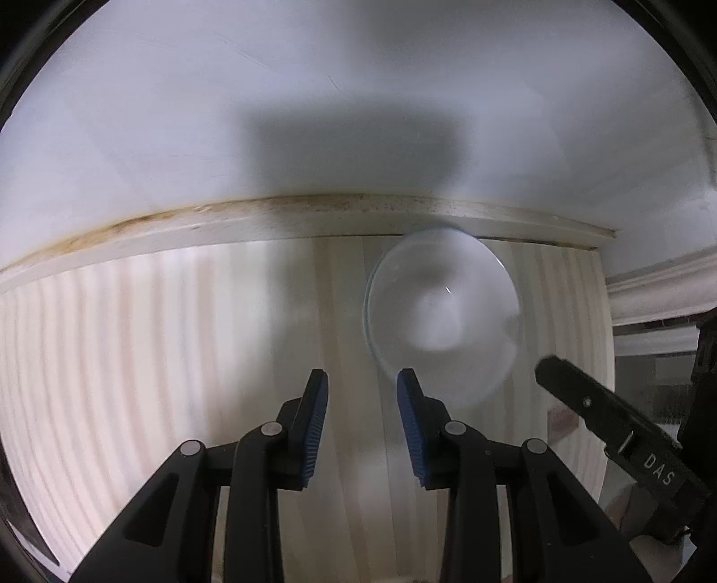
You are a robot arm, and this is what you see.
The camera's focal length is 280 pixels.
camera-to-beige striped tablecloth located at column 157, row 341 minus camera-to-pale back wall located at column 359, row 112?
61 mm.
Tell me how far into the scene the spot at column 508, row 118 sits, measured from the camera.
109 mm.
Depth reading at the round white ceramic bowl located at column 444, row 314?
227 mm.
How distant is the spot at column 171, row 152 from the beige striped tablecloth located at column 157, row 341?
141 mm.
